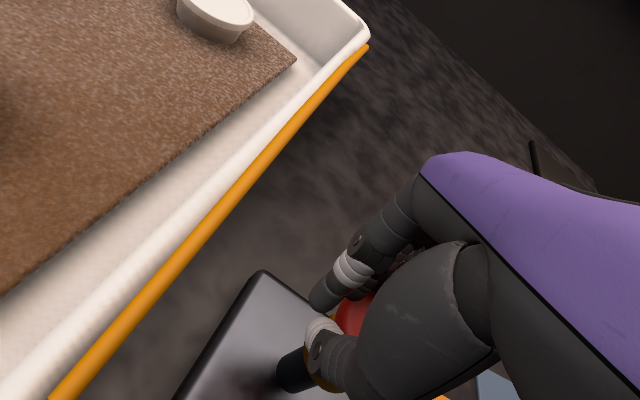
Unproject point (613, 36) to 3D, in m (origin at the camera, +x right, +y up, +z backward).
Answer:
(0.896, 0.499, -1.111)

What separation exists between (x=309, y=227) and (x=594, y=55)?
127.0 cm

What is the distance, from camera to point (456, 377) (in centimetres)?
8.3

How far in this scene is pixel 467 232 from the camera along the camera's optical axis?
3.40 inches

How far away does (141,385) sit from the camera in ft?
0.75

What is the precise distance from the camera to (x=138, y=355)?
0.24m

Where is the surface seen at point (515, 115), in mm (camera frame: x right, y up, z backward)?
(579, 250, -1078)

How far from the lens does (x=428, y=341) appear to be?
0.08m

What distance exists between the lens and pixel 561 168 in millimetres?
970

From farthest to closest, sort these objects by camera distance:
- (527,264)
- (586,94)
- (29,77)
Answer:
1. (586,94)
2. (29,77)
3. (527,264)

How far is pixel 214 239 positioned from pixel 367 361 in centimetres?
24.0

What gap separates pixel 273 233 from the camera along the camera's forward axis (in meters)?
0.35

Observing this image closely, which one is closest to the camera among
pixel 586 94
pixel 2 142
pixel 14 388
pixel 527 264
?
pixel 527 264

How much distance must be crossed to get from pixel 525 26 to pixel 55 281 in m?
1.39

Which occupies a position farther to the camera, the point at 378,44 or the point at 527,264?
the point at 378,44

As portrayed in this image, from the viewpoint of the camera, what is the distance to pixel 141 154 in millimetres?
288

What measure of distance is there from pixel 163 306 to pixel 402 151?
1.410 feet

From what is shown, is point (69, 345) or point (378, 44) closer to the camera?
point (69, 345)

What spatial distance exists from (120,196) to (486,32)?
1308 millimetres

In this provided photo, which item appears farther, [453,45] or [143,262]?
[453,45]

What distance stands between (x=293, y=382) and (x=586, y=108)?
1.44m

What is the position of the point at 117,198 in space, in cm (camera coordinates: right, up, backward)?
(-14.4, 0.1, -25.9)

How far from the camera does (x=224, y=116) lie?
0.36 m
